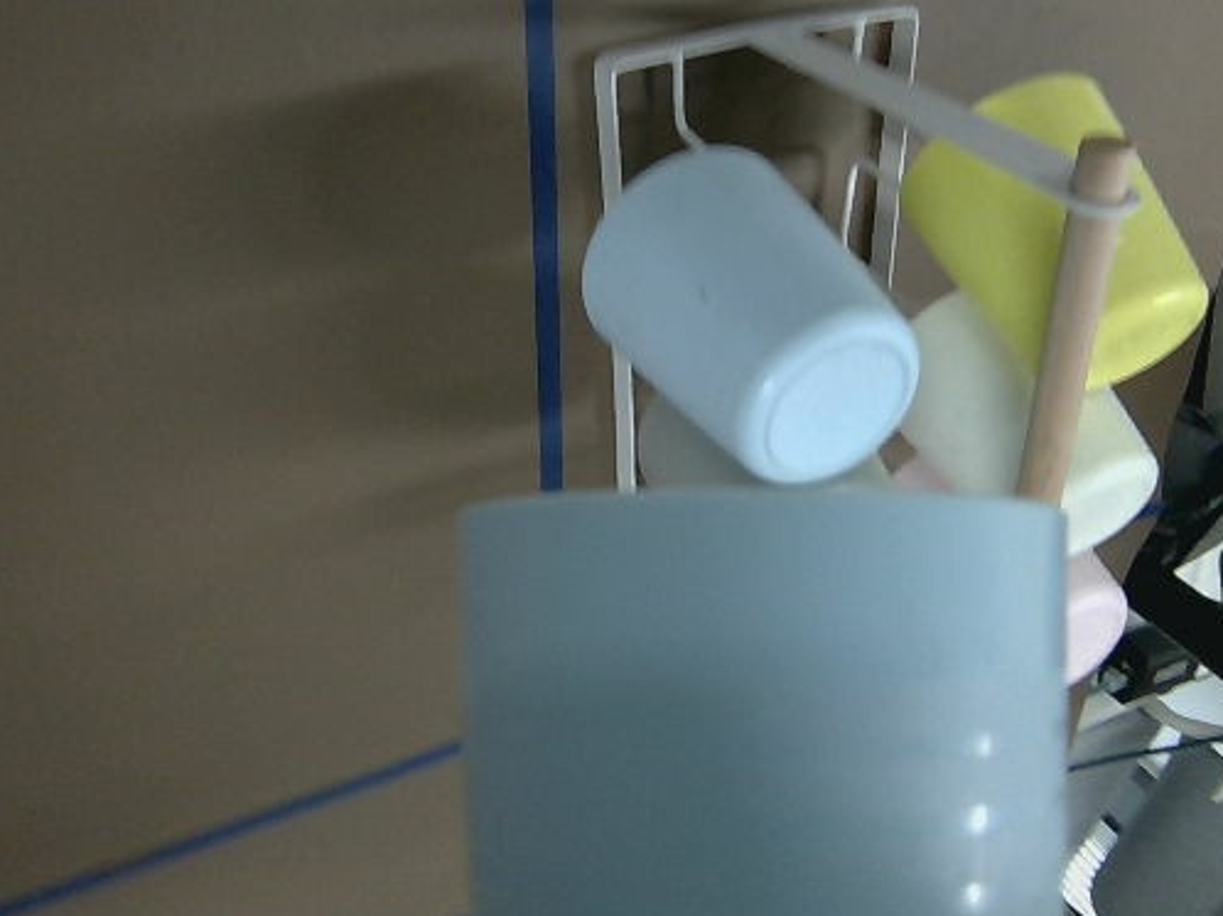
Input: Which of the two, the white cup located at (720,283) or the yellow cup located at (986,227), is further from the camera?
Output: yellow cup
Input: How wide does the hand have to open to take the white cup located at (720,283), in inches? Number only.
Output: 2.6
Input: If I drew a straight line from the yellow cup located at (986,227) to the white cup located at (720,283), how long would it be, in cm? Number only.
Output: 10.1
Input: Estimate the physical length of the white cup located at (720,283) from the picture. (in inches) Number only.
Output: 4.1
